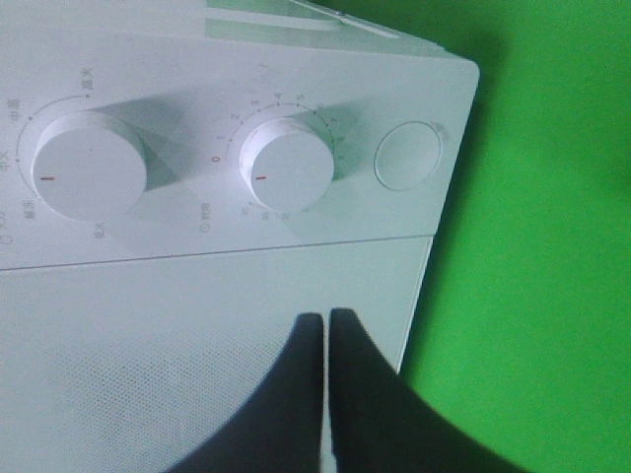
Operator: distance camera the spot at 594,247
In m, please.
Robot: About 0.186m.
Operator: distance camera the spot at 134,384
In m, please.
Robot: About 0.247m.
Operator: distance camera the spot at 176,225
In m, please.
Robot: About 0.210m.
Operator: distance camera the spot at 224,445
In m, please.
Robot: About 0.067m.
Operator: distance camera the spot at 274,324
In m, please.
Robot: About 0.257m.
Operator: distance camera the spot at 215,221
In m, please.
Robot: About 0.214m.
